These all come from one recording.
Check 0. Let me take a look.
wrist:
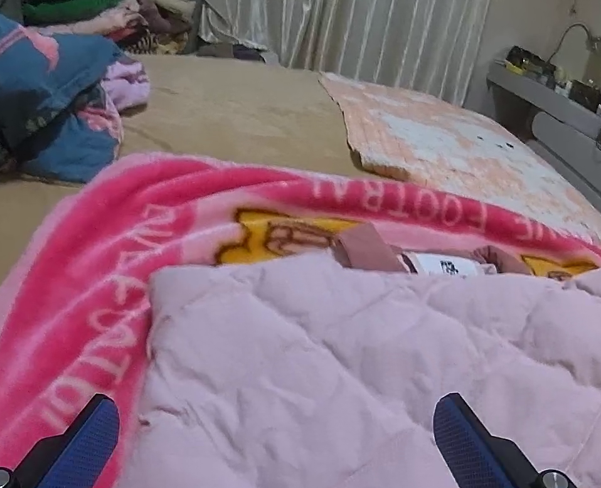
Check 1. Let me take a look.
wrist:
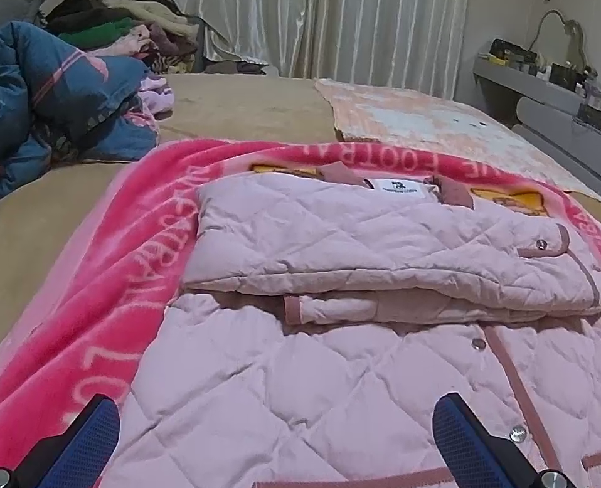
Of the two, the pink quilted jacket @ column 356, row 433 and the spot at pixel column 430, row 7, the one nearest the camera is the pink quilted jacket @ column 356, row 433.
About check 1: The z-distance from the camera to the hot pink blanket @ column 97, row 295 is thirty-four centimetres.
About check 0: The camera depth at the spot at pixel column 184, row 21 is one hundred eighty-six centimetres.
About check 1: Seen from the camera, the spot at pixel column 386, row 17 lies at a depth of two hundred thirty-six centimetres.
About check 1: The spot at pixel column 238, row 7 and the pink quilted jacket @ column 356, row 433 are two hundred seventy-eight centimetres apart.
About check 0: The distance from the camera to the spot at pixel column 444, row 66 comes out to two hundred thirty-six centimetres.
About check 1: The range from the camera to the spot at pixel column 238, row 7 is two hundred thirty-one centimetres.
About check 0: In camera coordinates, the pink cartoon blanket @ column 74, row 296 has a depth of thirty centimetres.
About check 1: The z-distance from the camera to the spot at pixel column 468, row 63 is two hundred fifty-seven centimetres.
